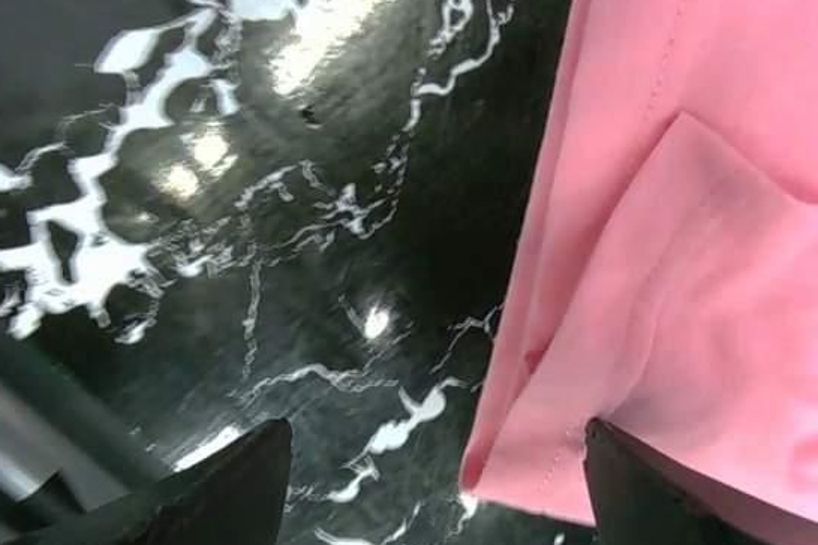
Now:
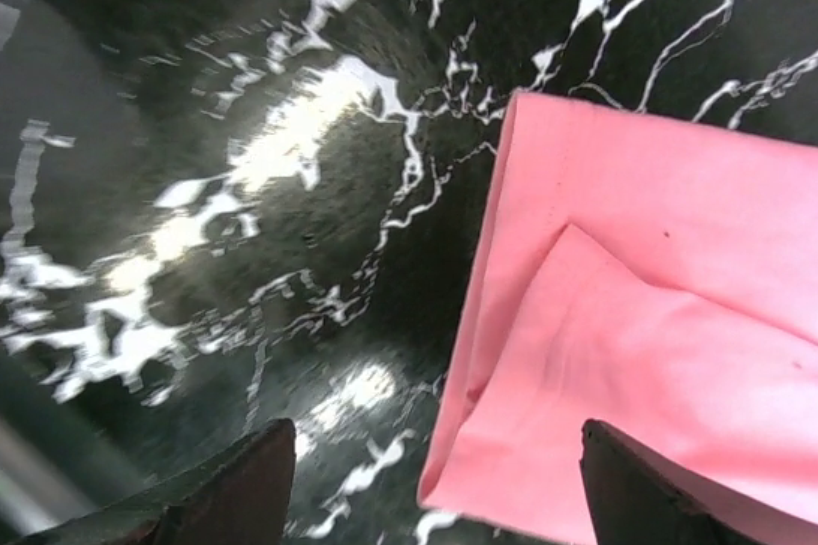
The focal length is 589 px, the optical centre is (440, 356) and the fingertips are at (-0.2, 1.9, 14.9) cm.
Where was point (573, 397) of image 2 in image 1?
[665, 363]
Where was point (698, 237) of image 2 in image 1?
out of view
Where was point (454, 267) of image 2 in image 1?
[518, 152]
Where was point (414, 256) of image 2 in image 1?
[459, 138]
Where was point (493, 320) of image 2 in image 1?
[562, 255]
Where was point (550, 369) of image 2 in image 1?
[636, 325]
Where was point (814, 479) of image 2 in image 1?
out of view
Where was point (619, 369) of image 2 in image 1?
[735, 322]
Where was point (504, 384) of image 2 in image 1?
[571, 347]
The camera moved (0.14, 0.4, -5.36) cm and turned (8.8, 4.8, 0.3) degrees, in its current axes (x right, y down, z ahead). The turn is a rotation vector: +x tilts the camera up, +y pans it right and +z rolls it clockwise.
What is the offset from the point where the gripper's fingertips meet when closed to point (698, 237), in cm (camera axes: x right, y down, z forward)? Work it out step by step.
Same point in image 1: out of view, so can't triangulate
Depth ≈ 19.1 cm
Right of the camera = (x - centre x) · depth / focal length = (698 - 440) · 19.1 / 589 = 8.4 cm
Down from the camera = (y - centre y) · depth / focal length = (237 - 356) · 19.1 / 589 = -3.9 cm
From the fingertips = (right, down, depth) - fingertips = (8.4, -3.9, 19.1) - (-0.2, 1.9, 14.9) = (8.6, -5.8, 4.2) cm
Would closing now pinch that exact spot? no
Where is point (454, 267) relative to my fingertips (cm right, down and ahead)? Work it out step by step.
Same point in image 1: (518, 152)
Lens distortion: small
Without the rotation = (518, 152) rotated by (-8.8, -4.8, -0.3) degrees = (465, 250)
Parallax in y = 250 - 267 = -17 px
Pixels from centre = 250 - 356 = -106 px
Depth = (focal length · move down - pixels from centre · move ahead) / parallax = (589 · 0.4 - (-106) · (-5.36)) / (-17) = (235.6 - 568.16) / (-17) = -332.56 / (-17) = 19.6 cm
Right of the camera = (x - centre x) · depth / focal length = (454 - 440) · 19.6 / 589 = 0.5 cm
Down from the camera = (y - centre y) · depth / focal length = (267 - 356) · 19.6 / 589 = -3.0 cm
From the fingertips = (right, down, depth) - fingertips = (0.5, -3.0, 19.6) - (-0.2, 1.9, 14.9) = (0.7, -4.9, 4.7) cm
Would closing now pinch that exact spot? no
